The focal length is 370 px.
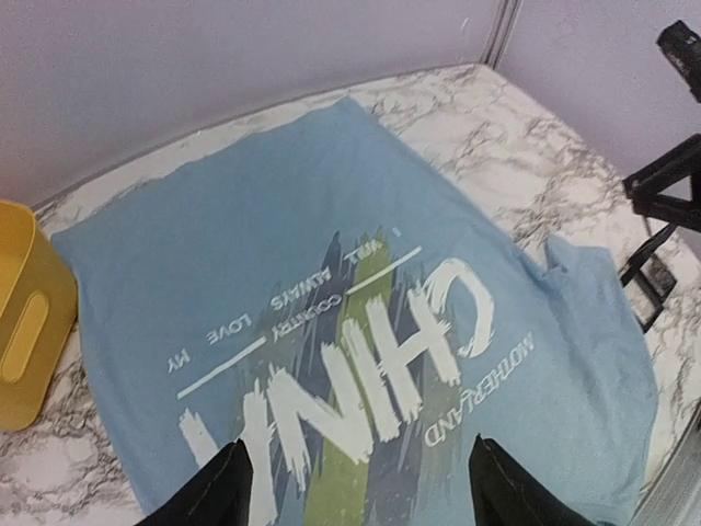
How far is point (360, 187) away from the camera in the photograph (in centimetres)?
43.8

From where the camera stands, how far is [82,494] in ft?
0.743

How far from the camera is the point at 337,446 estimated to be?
0.282 m

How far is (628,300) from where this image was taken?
363 millimetres

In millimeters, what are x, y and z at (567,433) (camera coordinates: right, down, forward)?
(204, 157, 295)

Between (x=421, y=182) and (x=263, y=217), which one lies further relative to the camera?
(x=421, y=182)

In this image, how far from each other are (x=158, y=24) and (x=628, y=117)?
0.766 meters

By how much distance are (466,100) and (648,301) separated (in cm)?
43.9

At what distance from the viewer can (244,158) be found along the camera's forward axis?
45.0 cm

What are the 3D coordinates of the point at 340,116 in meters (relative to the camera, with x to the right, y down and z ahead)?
(-0.026, -0.227, 0.514)

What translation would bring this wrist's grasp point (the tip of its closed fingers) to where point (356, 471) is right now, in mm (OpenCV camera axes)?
(-2, 111, 179)

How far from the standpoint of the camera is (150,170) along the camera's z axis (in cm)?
43.3

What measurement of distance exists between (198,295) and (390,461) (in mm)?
237

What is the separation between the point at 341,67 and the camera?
1.825ft

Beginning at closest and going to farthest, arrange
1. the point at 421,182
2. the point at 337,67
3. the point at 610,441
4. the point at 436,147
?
the point at 610,441, the point at 421,182, the point at 436,147, the point at 337,67

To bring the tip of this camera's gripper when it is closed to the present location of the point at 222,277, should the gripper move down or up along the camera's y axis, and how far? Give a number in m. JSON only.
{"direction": "up", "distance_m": 0.046}

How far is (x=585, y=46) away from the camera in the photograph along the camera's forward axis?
51.9cm

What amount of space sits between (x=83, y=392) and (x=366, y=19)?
2.072ft

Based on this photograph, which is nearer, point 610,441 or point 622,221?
point 610,441

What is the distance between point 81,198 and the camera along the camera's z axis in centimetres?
40.0

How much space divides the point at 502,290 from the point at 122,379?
0.392 m

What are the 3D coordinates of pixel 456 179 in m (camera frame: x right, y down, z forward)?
(0.130, -0.120, 0.465)

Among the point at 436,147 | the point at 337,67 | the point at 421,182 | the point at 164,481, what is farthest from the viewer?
the point at 337,67

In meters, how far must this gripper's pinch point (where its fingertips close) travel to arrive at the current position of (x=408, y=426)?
0.221

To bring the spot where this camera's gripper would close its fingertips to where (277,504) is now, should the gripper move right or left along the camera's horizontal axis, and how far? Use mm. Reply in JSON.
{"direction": "left", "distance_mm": 65}

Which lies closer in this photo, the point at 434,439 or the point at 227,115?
the point at 434,439

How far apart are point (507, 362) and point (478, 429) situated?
7.4 cm
